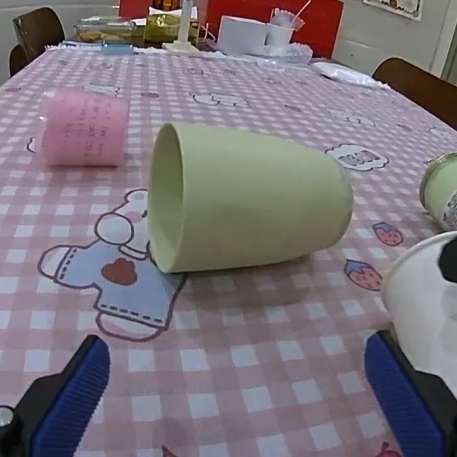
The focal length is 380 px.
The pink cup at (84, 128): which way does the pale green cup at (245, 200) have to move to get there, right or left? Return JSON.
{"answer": "left"}
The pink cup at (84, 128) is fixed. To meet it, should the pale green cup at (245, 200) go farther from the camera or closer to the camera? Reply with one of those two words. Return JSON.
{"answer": "farther"}
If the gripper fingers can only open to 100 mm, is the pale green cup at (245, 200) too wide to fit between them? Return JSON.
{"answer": false}
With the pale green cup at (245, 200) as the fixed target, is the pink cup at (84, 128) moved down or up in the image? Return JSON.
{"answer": "down"}
